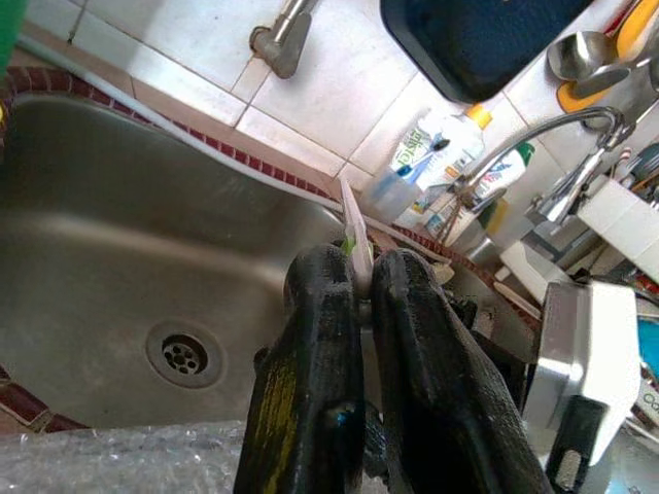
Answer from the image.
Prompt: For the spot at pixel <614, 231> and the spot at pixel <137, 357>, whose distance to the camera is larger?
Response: spot at pixel <614, 231>

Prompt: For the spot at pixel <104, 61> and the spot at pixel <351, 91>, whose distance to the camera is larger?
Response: spot at pixel <351, 91>

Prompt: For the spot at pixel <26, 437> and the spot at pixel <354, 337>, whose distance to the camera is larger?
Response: spot at pixel <26, 437>

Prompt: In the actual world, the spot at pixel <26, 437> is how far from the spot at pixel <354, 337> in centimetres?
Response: 12.6

